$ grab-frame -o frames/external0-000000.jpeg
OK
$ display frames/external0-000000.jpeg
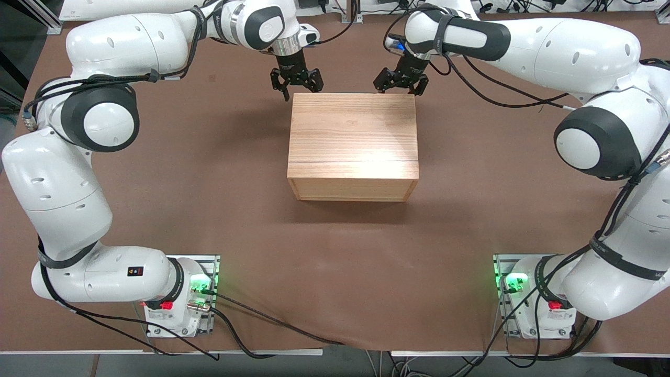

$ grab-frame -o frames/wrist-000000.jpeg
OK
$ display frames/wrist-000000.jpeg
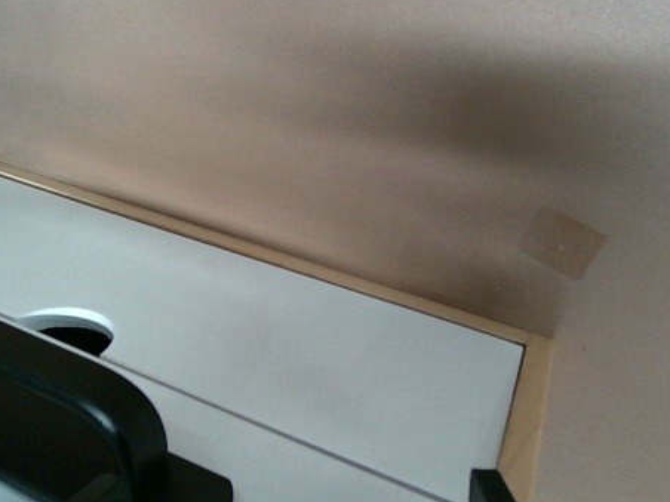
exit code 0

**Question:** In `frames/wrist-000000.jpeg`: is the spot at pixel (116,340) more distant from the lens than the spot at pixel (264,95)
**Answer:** no

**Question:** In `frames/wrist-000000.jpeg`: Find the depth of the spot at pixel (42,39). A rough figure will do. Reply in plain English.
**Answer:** Close to 31 centimetres.

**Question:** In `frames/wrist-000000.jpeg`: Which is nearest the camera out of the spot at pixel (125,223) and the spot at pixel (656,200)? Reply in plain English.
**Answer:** Closer: the spot at pixel (656,200)

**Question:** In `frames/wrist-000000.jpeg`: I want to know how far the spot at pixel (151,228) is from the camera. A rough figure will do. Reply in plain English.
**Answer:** It's 30 centimetres away.

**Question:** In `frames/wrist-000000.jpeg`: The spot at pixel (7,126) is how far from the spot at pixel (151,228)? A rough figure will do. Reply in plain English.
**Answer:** About 12 centimetres apart.

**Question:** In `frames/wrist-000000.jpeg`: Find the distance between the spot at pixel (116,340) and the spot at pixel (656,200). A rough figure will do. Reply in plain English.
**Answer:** It's about 21 centimetres.

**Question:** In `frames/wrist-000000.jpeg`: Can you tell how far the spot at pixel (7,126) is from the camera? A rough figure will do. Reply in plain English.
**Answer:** Around 34 centimetres.

